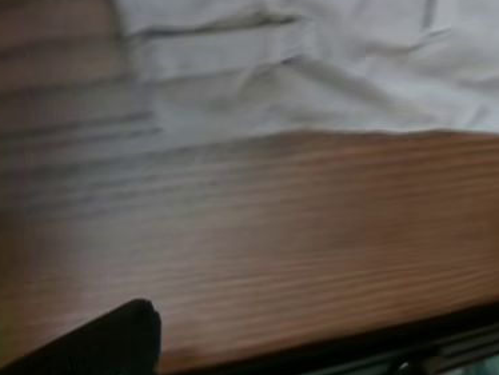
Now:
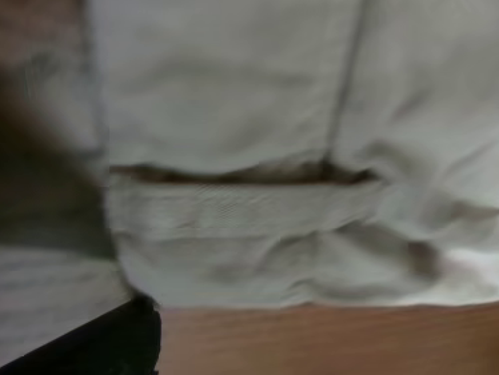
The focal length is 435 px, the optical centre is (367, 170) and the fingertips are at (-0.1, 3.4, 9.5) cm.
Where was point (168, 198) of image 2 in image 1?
[168, 47]
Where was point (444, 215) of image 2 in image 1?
[361, 50]
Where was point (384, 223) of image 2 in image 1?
[324, 61]
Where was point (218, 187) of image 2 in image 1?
[195, 35]
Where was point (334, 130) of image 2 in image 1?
out of view
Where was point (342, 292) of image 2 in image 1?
[306, 117]
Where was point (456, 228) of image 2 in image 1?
[374, 61]
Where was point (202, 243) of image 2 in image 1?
[198, 79]
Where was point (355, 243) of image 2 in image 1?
[303, 75]
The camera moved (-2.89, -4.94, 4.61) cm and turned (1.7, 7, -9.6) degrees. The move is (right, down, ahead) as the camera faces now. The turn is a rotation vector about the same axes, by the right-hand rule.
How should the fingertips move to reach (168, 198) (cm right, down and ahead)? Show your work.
In image 1: (168, 47)
Lens distortion: small
Without the rotation = (168, 47) rotated by (-1.7, -7, 9.6) degrees = (126, 16)
Shift in y = 16 − 198 = -182 px
Pixels from centre = 16 − 170 = -154 px
Depth = (focal length × move down − pixels from centre × move ahead) / shift = (435 × (-4.94) − (-154) × 4.61) / (-182) = (-2148.9 − (-709.94)) / (-182) = -1438.96 / (-182) = 7.9 cm
Right of the camera = (x − centre x) × depth / focal length = (168 − 367) × 7.9 / 435 = -3.6 cm
Down from the camera = (y − centre y) × depth / focal length = (198 − 170) × 7.9 / 435 = 0.5 cm
From the fingertips = (right, down, depth) − fingertips = (-3.6, 0.5, 7.9) − (-0.1, 3.4, 9.5) = (-3.5, -2.9, -1.6) cm
Between the fingers? no
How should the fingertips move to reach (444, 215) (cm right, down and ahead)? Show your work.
In image 1: (361, 50)
Lens distortion: small
Without the rotation = (361, 50) rotated by (-1.7, -7, 9.6) degrees = (327, 59)
Shift in y = 59 − 215 = -156 px
Pixels from centre = 59 − 170 = -111 px
Depth = (focal length × move down − pixels from centre × move ahead) / shift = (435 × (-4.94) − (-111) × 4.61) / (-156) = (-2148.9 − (-511.71)) / (-156) = -1637.19 / (-156) = 10.5 cm
Right of the camera = (x − centre x) × depth / focal length = (444 − 367) × 10.5 / 435 = 1.9 cm
Down from the camera = (y − centre y) × depth / focal length = (215 − 170) × 10.5 / 435 = 1.1 cm
From the fingertips = (right, down, depth) − fingertips = (1.9, 1.1, 10.5) − (-0.1, 3.4, 9.5) = (2.0, -2.3, 1.0) cm
Between the fingers? no
